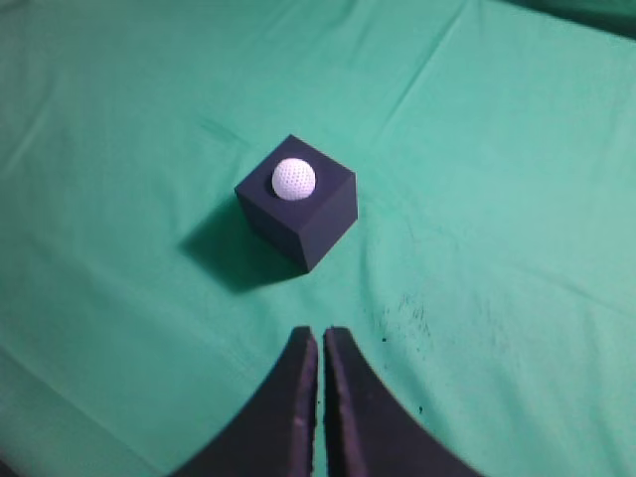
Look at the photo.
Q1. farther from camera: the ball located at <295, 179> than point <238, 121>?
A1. no

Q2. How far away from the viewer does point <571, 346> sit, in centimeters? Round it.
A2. 43 cm

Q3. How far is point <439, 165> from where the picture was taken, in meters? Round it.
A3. 0.55 m

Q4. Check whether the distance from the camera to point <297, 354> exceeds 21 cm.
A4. no

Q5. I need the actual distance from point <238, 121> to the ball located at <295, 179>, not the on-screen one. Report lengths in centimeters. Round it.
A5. 21 cm

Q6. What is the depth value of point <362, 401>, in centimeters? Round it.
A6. 8 cm

